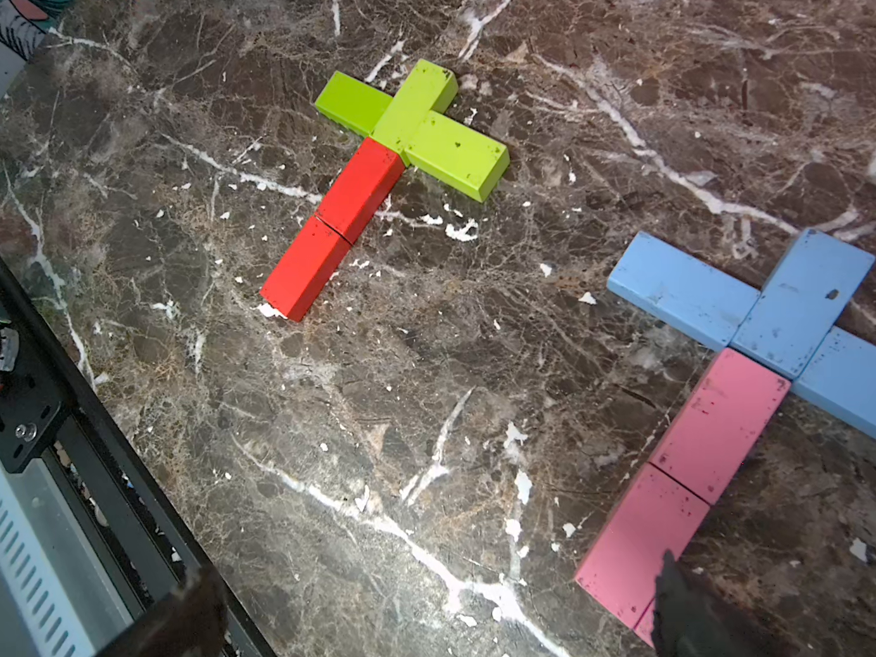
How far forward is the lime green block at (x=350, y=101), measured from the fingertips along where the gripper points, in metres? 0.273
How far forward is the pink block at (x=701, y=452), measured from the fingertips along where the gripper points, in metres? 0.087
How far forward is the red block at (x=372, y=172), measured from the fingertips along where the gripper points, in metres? 0.231
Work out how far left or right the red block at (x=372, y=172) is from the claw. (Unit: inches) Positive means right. -1.7
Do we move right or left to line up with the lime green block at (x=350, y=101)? left
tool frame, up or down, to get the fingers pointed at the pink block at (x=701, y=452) down
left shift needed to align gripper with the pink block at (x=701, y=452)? No.
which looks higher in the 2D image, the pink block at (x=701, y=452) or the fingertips The pink block at (x=701, y=452).
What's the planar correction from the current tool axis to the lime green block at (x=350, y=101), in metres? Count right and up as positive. [-0.062, 0.095]
